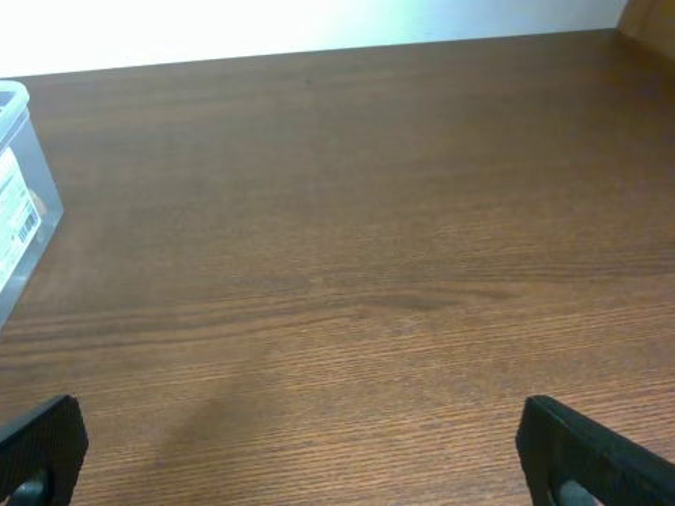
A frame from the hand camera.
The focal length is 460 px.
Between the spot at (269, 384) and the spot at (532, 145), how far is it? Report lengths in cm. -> 33.5 cm
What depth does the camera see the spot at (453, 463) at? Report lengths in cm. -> 22.7 cm
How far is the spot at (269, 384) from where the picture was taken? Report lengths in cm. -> 24.9 cm
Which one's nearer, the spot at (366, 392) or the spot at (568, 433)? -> the spot at (568, 433)
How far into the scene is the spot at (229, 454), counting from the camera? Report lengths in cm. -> 22.0 cm
